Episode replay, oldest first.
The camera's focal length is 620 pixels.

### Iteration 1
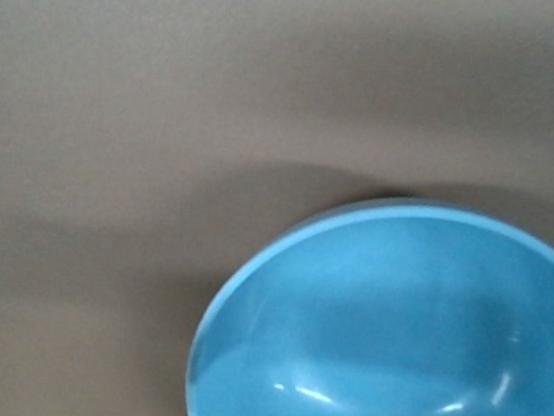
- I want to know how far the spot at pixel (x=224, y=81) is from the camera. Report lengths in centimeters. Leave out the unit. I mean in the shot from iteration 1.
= 21.9

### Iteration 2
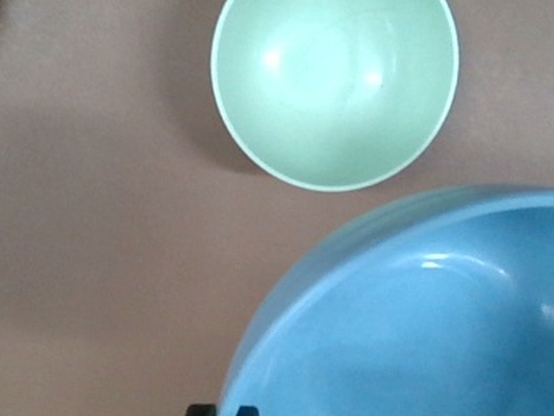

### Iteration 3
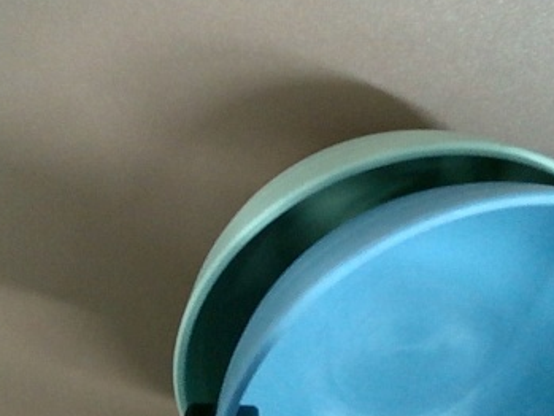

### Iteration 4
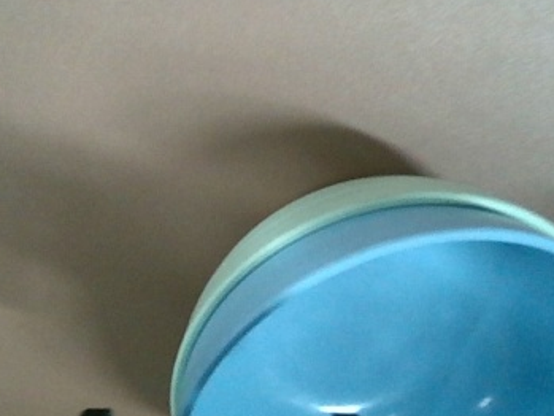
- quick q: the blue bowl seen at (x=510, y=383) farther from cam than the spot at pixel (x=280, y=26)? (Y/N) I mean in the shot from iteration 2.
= N
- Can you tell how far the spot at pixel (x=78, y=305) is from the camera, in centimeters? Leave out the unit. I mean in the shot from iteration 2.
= 39.4
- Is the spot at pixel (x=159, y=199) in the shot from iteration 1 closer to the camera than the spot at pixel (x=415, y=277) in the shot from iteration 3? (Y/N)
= N
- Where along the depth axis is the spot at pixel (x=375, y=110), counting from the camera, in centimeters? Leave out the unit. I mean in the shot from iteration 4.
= 20.0
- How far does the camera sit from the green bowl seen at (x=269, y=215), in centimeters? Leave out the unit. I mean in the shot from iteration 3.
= 16.5
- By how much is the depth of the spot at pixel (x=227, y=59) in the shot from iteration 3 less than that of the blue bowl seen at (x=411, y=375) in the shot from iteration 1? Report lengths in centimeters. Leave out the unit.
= 6.1
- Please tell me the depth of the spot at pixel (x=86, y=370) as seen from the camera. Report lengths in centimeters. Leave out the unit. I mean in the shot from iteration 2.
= 40.3
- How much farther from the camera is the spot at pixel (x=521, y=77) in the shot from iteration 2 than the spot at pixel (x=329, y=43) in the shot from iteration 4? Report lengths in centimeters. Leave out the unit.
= 21.4
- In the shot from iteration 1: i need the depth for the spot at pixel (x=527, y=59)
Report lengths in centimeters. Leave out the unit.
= 20.7
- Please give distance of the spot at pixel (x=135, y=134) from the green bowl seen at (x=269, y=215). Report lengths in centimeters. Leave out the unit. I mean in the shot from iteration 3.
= 5.4
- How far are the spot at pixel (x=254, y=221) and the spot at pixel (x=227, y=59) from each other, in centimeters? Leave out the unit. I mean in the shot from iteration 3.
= 5.1
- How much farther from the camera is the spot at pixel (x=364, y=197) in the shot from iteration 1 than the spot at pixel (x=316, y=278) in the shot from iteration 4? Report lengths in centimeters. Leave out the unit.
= 8.9
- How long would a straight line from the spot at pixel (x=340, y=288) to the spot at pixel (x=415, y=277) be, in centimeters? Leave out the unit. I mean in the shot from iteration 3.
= 2.2
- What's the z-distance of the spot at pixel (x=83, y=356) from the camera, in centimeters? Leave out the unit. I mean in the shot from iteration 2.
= 40.1
